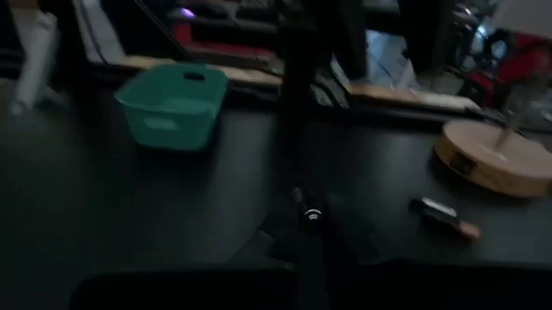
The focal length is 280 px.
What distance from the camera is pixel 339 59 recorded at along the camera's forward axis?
5.57 inches

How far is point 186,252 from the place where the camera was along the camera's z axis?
23.0cm

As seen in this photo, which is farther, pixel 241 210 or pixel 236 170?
pixel 236 170

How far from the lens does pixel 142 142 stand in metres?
0.33

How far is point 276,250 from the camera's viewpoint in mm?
63

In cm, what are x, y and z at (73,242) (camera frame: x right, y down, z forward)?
(-16.2, 7.0, 22.4)

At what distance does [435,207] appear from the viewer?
0.965ft

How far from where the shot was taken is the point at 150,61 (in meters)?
0.59

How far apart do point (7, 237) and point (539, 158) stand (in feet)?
1.90

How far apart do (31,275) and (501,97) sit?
10.960 ft

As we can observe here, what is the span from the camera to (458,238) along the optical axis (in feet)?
0.91

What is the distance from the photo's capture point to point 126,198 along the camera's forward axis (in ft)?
0.89

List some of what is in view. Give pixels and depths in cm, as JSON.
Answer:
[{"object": "small battery", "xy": [441, 215], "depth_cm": 28.7}]

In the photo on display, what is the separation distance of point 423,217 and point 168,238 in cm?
25.4

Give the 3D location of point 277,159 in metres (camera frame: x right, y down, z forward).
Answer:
(0.001, 0.006, 0.354)

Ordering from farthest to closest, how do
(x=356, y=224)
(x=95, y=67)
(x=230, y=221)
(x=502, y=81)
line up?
(x=502, y=81), (x=95, y=67), (x=230, y=221), (x=356, y=224)

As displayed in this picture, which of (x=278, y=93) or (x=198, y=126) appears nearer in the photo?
(x=198, y=126)

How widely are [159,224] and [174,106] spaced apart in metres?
0.23
